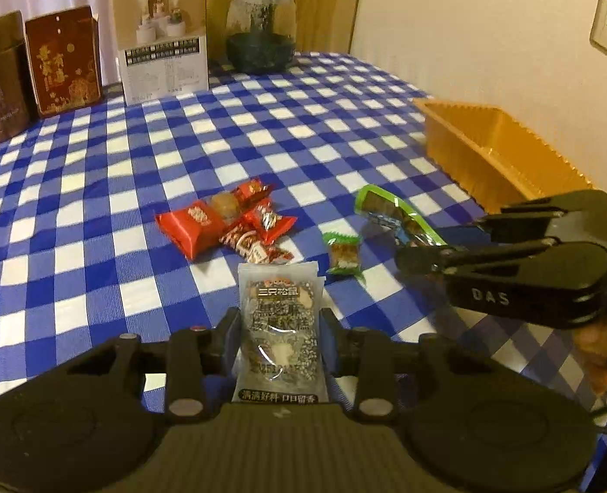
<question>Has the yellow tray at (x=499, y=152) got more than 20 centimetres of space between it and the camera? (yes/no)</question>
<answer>Yes.</answer>
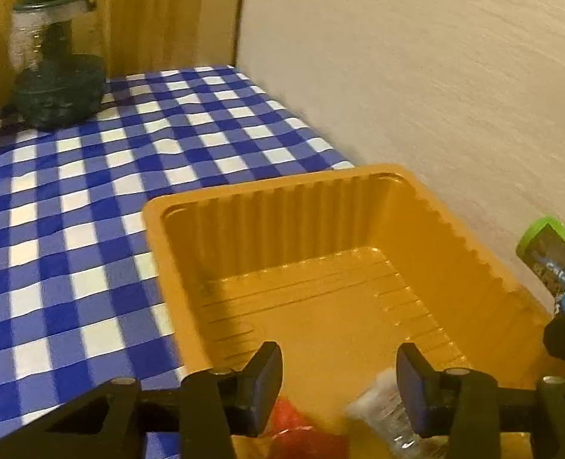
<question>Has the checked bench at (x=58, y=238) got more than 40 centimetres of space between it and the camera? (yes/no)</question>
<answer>No.</answer>
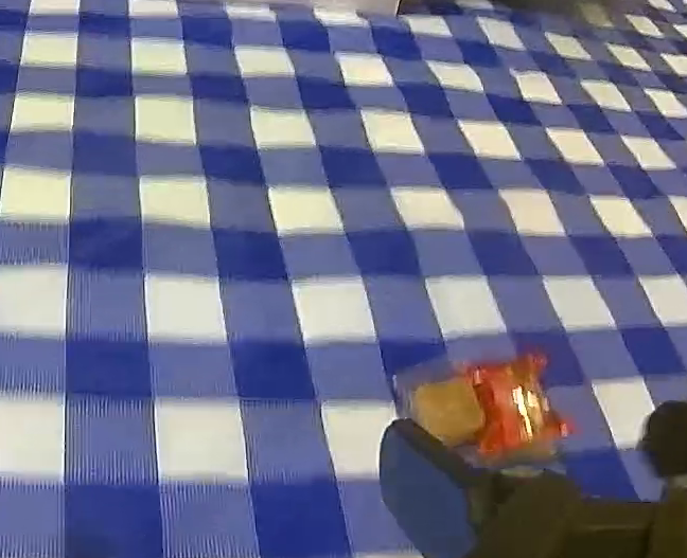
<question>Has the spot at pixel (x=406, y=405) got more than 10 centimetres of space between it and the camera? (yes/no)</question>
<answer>Yes.</answer>
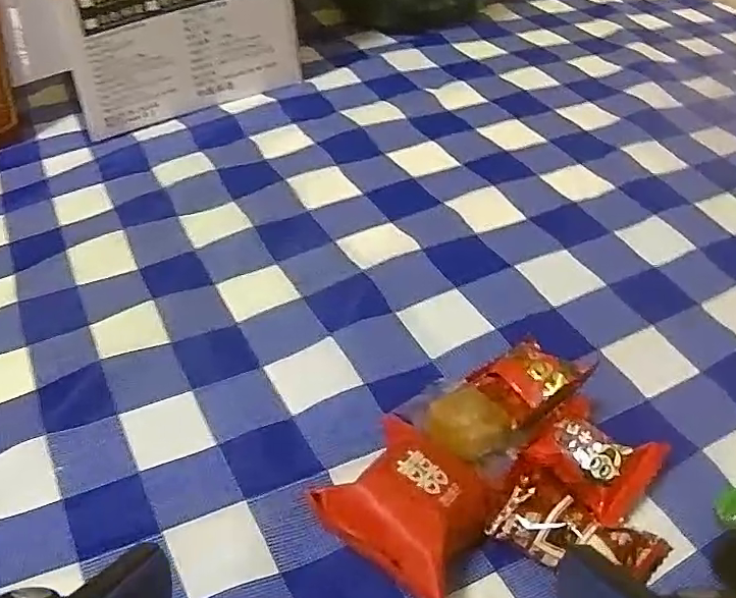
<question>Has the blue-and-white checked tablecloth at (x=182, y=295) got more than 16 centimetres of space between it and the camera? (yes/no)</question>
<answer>Yes.</answer>
